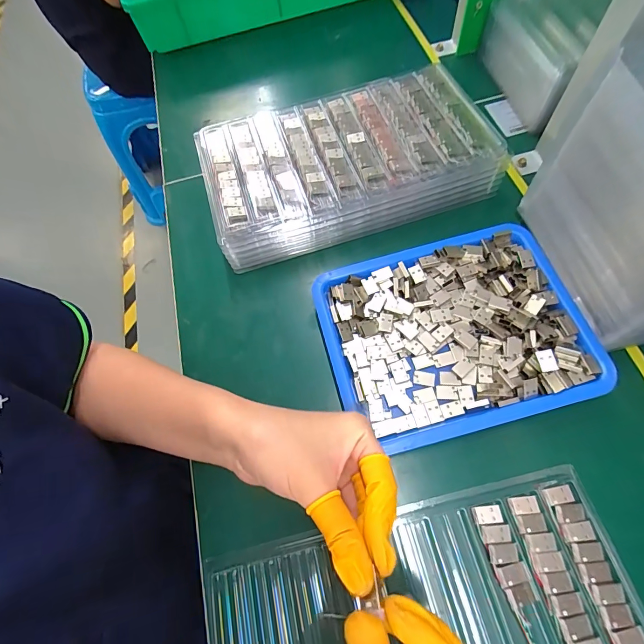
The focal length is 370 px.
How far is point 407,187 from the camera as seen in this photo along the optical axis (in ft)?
1.176

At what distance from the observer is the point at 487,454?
30.1 cm

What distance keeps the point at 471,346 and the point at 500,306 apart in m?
0.043

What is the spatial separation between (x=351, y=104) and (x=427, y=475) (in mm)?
384

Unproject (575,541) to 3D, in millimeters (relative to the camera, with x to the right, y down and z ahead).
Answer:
(181, 156, 262)

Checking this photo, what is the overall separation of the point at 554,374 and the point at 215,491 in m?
0.286

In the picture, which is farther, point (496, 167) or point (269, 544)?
point (496, 167)

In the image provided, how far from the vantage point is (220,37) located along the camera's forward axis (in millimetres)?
588

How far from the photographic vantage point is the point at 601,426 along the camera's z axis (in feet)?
0.978

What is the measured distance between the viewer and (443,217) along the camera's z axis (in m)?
0.401

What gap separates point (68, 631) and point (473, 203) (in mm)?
462

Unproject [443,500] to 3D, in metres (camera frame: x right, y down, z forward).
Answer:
(0.095, 0.139, 0.287)

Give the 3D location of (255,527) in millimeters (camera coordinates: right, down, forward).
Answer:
(-53, 163, 291)

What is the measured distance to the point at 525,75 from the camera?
49.7cm

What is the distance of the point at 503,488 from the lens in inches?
11.22

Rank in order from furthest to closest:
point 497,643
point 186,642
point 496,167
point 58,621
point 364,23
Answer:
point 364,23 → point 496,167 → point 186,642 → point 497,643 → point 58,621

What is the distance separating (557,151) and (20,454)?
1.466 ft

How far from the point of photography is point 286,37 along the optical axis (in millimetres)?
572

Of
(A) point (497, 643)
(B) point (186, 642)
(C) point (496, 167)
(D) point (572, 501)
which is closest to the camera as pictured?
(A) point (497, 643)

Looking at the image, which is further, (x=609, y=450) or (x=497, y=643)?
(x=609, y=450)

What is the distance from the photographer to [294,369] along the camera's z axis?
0.350 meters

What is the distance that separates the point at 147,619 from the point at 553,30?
728 mm
